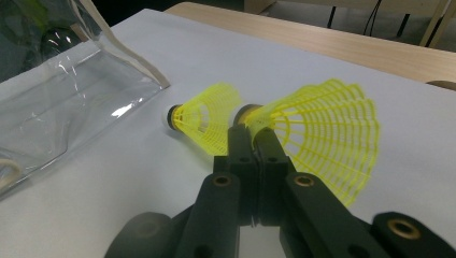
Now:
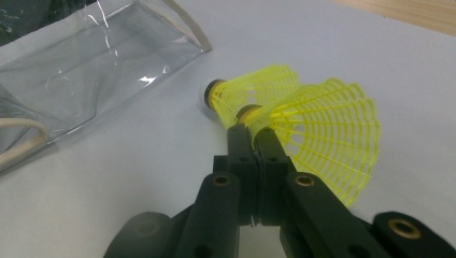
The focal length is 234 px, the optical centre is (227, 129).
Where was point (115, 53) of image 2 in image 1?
[83, 95]
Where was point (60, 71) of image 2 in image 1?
[34, 114]
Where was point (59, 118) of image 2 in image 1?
[33, 156]
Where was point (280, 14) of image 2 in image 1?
[226, 53]
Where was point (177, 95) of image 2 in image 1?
[141, 126]
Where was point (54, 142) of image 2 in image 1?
[27, 178]
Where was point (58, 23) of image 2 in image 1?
[30, 71]
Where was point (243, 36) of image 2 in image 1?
[196, 72]
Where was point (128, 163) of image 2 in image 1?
[97, 188]
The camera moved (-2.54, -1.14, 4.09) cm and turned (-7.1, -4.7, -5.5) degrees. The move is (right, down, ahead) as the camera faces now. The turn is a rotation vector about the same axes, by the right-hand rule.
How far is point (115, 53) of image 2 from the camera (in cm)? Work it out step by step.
In image 1: (83, 95)
Lens distortion: small
Without the rotation = (83, 95) rotated by (7.1, 4.7, 5.5) degrees = (110, 54)
Parallax in x = 110 − 115 = -5 px, too small to triangulate
Depth by eye ≈ 28.5 cm
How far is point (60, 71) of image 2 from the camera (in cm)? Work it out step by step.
In image 1: (34, 114)
Lens distortion: small
Without the rotation = (34, 114) rotated by (7.1, 4.7, 5.5) degrees = (64, 69)
Parallax in x = 64 − 60 = 4 px, too small to triangulate
Depth by eye ≈ 28.2 cm
